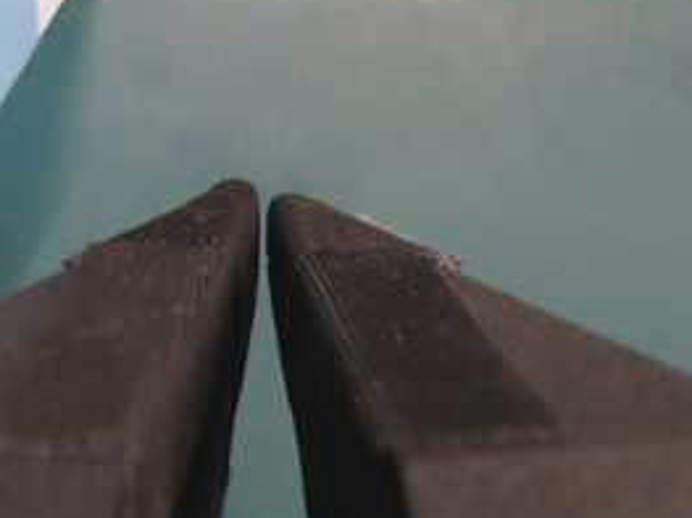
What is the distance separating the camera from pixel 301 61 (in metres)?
0.228

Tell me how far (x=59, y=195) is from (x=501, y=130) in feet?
0.195

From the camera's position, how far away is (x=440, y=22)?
0.768 ft

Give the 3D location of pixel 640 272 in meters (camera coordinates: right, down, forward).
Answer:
(0.037, 0.002, 0.215)

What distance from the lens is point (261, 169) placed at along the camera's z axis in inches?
8.56

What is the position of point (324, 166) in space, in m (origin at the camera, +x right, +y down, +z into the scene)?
(-0.003, -0.012, 0.219)

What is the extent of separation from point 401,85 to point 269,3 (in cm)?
2.2

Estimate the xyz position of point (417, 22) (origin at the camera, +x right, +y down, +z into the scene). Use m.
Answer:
(0.010, -0.033, 0.234)

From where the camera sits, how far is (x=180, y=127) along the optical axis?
220mm

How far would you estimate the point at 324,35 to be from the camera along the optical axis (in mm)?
231

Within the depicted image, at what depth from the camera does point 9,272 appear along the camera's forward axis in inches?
8.11

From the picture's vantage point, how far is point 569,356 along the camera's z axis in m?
0.100

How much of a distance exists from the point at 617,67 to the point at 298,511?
0.080 metres

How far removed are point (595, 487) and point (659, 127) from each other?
153mm

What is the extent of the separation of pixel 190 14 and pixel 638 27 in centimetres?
6.3

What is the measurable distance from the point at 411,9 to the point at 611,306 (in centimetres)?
5.2

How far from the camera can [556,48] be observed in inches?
9.19

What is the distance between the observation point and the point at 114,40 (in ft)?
0.744
